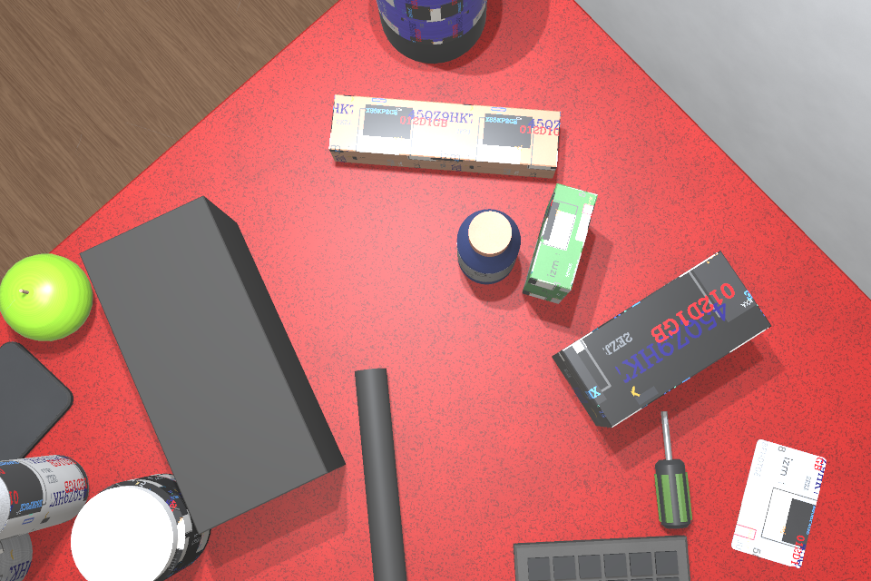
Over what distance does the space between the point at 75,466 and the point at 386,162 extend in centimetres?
33.8

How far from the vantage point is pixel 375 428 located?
693 mm

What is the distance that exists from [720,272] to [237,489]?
0.367 m

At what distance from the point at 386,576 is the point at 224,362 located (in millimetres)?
201

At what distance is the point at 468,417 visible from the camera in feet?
2.354

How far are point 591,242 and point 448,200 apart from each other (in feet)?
0.390

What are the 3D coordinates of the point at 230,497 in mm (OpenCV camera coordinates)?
(-138, 140, 618)

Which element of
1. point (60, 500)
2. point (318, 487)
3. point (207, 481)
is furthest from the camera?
point (318, 487)

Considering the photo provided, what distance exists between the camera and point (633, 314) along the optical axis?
0.646 metres

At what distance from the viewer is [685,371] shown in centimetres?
64.0

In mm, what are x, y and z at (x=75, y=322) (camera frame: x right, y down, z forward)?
(-274, 25, 699)

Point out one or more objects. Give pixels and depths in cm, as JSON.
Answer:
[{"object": "box", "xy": [560, 243], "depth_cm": 64.4}]

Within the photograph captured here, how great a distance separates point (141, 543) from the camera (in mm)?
620

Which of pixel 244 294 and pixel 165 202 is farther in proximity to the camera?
pixel 165 202

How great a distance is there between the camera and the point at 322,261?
0.737 metres

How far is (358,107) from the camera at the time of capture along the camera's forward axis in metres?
0.714

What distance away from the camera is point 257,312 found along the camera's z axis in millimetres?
638
